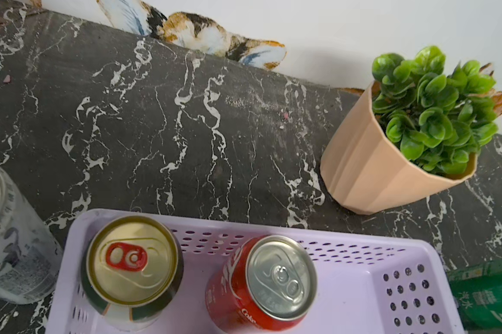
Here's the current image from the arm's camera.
Prompt: would the gold-topped can at (133, 261) be more than 3 cm across
Format: JSON
Response: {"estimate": true}

Prompt: Estimate how far from the lens the gold-topped can at (133, 261) is. Answer in centimeters. Format: JSON
Response: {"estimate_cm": 18.0}

